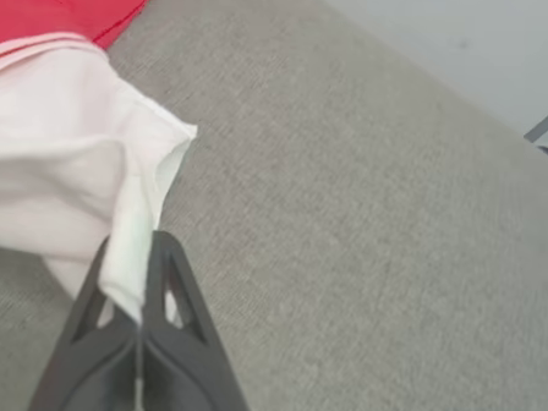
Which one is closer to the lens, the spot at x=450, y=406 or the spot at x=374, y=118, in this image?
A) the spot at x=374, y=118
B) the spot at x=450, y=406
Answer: B
